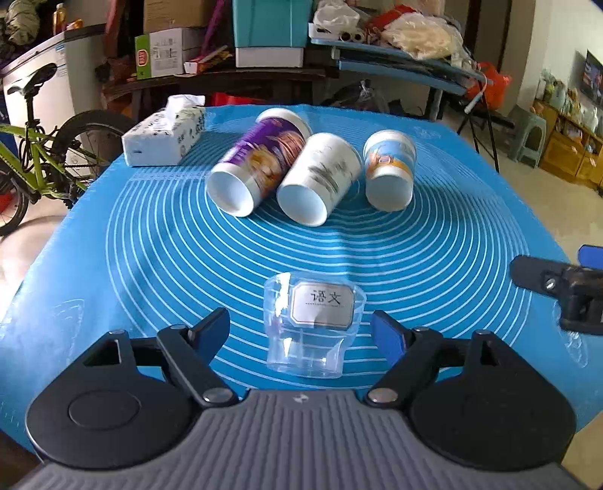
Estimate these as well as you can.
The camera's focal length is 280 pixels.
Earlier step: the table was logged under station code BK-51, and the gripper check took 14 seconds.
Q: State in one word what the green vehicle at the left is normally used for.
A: Riding
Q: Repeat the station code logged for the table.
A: The table was logged under station code BK-51.
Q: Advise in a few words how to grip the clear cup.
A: Gently, without squeezing its thin sides.
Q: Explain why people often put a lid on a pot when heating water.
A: A lid traps heat and steam, so the water boils sooner.
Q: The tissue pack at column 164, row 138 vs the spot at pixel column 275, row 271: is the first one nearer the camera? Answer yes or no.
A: No
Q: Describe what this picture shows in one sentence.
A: A black gripper faces a blue-covered table holding a clear plastic cup, three printed cups lying on their sides and a tissue box, with a bicycle and household clutter behind.
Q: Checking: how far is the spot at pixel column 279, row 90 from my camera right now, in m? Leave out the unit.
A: 1.003
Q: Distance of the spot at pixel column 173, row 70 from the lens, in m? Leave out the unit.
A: 0.860
